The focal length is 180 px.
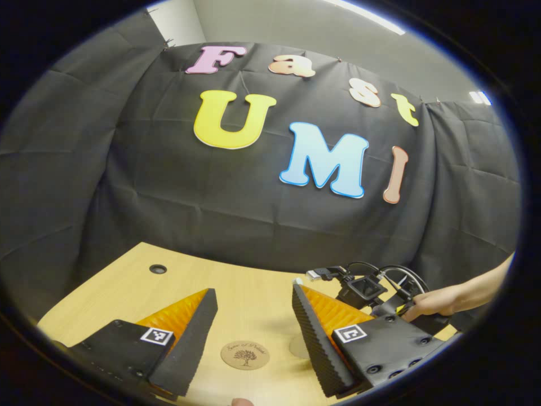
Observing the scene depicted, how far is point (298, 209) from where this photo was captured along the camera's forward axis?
843 millimetres

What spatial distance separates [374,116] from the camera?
86.0 cm

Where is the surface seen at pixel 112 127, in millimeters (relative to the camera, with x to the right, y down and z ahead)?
(-865, -496, 626)

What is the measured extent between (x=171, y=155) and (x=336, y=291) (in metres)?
1.00

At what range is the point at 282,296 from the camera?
21.39 inches

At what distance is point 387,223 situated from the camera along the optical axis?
2.976 feet

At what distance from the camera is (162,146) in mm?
717

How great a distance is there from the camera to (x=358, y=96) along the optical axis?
84.9 centimetres

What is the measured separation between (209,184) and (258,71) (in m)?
0.79

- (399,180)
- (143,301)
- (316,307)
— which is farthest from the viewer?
(399,180)

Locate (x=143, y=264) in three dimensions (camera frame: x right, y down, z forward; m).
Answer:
(-0.436, 0.244, 0.480)

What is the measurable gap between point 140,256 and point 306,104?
111.6 cm

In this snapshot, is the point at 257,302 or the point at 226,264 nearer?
the point at 257,302

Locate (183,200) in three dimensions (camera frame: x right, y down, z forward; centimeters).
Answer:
(-39.5, -1.5, 75.9)

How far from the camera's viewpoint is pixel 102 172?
25.44 inches

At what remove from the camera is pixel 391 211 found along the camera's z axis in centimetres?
90.4

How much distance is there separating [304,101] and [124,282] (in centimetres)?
116.8

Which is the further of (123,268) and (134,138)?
(134,138)

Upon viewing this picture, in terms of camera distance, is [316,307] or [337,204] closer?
[316,307]

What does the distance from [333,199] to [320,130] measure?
0.40 m

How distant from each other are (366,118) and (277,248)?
0.98 metres

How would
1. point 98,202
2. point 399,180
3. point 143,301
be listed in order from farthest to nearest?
point 399,180, point 98,202, point 143,301

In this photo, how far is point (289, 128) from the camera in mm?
817
